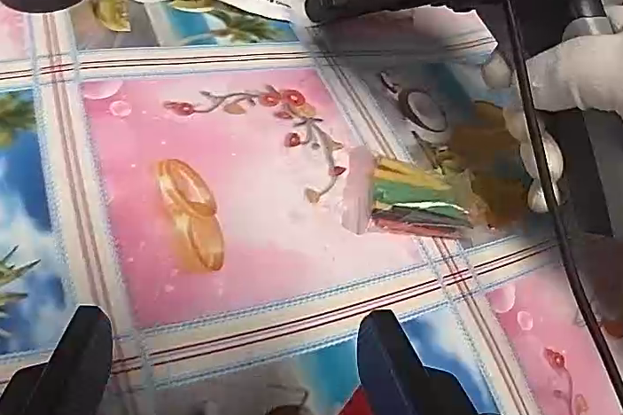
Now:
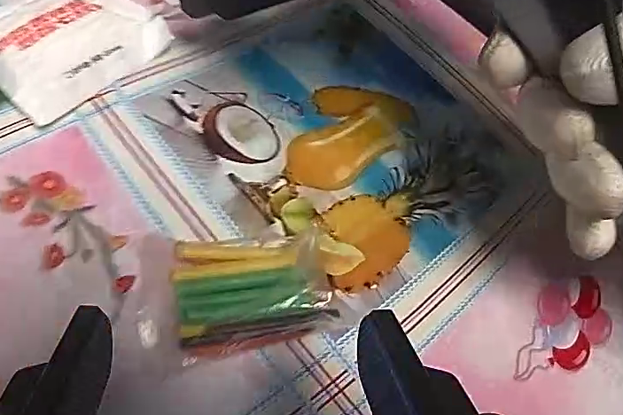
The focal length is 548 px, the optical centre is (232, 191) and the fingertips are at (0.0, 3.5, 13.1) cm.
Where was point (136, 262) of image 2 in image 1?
[347, 160]
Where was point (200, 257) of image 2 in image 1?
[392, 168]
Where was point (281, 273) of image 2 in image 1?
[441, 194]
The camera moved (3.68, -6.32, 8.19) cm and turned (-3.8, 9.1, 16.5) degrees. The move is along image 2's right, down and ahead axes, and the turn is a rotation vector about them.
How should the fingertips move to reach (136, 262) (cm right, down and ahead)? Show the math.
In image 1: (347, 160)
Lens distortion: small
With the camera's turn undone = (347, 160) rotated by (3.8, -9.1, -16.5) degrees = (242, 106)
Parallax in y = 106 - 262 = -156 px
Pixels from centre = 106 - 191 = -85 px
Depth = (focal length × move down - pixels from centre × move ahead) / parallax = (548 × (-6.32) - (-85) × 8.19) / (-156) = (-3463.36 - (-696.15)) / (-156) = -2767.21 / (-156) = 17.7 cm
Right of the camera = (x - centre x) × depth / focal length = (136 - 232) × 17.7 / 548 = -3.1 cm
Down from the camera = (y - centre y) × depth / focal length = (262 - 191) × 17.7 / 548 = 2.3 cm
From the fingertips = (right, down, depth) - fingertips = (-3.1, 2.3, 17.7) - (0.0, 3.5, 13.1) = (-3.1, -1.2, 4.6) cm
Would closing now pinch that exact spot? no
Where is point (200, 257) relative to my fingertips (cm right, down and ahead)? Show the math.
In image 1: (392, 168)
Lens distortion: small
With the camera's turn undone = (392, 168) rotated by (3.8, -9.1, -16.5) degrees = (285, 102)
Parallax in y = 102 - 257 = -155 px
Pixels from centre = 102 - 191 = -89 px
Depth = (focal length × move down - pixels from centre × move ahead) / parallax = (548 × (-6.32) - (-89) × 8.19) / (-155) = (-3463.36 - (-728.91)) / (-155) = -2734.45 / (-155) = 17.6 cm
Right of the camera = (x - centre x) × depth / focal length = (200 - 232) × 17.6 / 548 = -1.0 cm
Down from the camera = (y - centre y) × depth / focal length = (257 - 191) × 17.6 / 548 = 2.1 cm
From the fingertips = (right, down, depth) - fingertips = (-1.0, 2.1, 17.6) - (0.0, 3.5, 13.1) = (-1.0, -1.4, 4.5) cm
Would closing now pinch that exact spot? no
